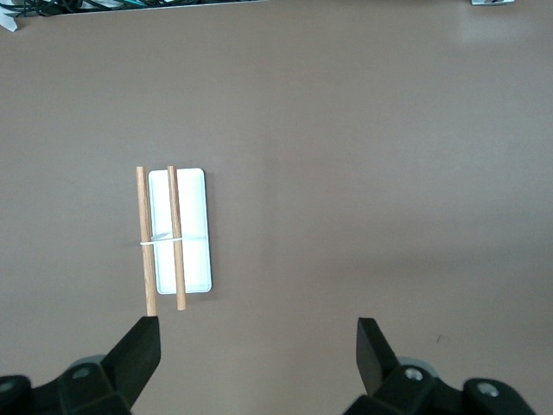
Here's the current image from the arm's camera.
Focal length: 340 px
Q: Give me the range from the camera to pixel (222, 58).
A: ~64.6 centimetres
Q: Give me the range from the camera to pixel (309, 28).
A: ~64.4 centimetres
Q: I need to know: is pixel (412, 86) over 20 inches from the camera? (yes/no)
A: yes
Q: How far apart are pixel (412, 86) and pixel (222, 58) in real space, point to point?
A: ~37.2 centimetres
